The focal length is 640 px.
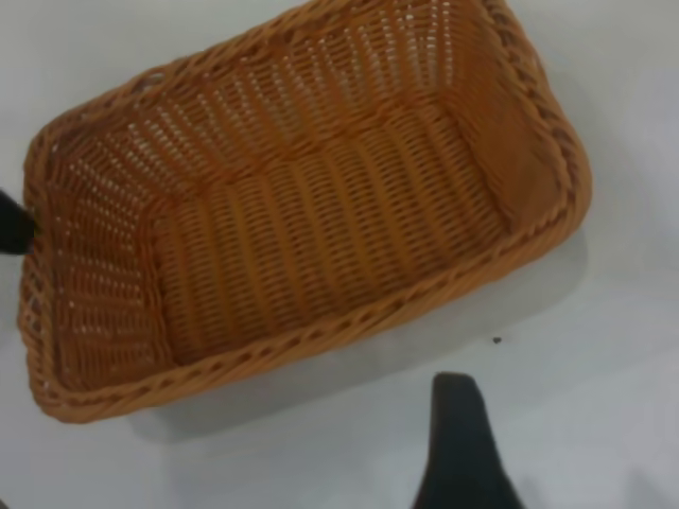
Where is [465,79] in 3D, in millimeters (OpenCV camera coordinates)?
(78, -107, 383)

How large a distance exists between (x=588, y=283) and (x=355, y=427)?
15.0 centimetres

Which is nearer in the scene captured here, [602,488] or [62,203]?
[602,488]

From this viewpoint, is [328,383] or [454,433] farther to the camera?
[328,383]

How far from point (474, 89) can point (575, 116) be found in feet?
0.228

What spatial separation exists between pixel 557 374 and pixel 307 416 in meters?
0.139

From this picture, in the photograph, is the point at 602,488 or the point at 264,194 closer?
the point at 602,488

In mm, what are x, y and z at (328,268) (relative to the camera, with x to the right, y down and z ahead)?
(-3, 5, 391)

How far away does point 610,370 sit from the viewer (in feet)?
1.098

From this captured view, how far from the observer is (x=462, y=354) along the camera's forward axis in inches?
14.13

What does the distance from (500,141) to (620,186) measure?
0.075 meters

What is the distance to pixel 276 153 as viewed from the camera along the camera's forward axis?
42.5 centimetres

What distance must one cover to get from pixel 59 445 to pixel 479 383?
0.858 ft

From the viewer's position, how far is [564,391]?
337 millimetres

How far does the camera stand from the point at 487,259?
283mm

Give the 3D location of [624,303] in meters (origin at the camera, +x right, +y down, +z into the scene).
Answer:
(0.154, 0.023, 0.345)

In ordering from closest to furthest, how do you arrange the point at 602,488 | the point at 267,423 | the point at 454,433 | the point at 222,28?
the point at 454,433, the point at 602,488, the point at 267,423, the point at 222,28

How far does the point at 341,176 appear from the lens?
16.28 inches

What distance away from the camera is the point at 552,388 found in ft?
1.113

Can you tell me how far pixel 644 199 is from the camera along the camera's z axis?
36.4 centimetres

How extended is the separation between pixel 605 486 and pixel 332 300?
171 mm

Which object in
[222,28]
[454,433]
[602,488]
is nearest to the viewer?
[454,433]

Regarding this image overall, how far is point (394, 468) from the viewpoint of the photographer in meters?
0.346
